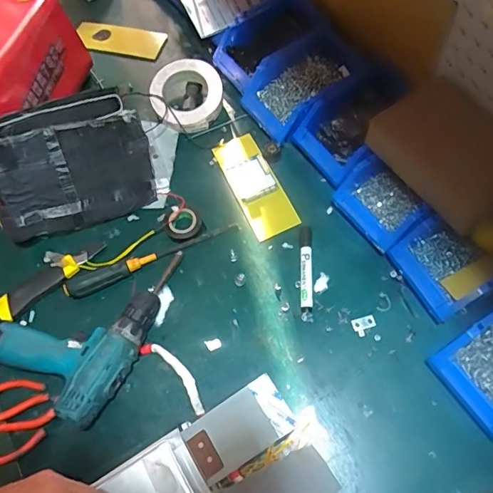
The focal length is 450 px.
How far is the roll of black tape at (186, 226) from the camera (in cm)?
68.3
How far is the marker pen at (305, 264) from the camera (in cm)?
64.2
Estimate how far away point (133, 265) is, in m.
0.642
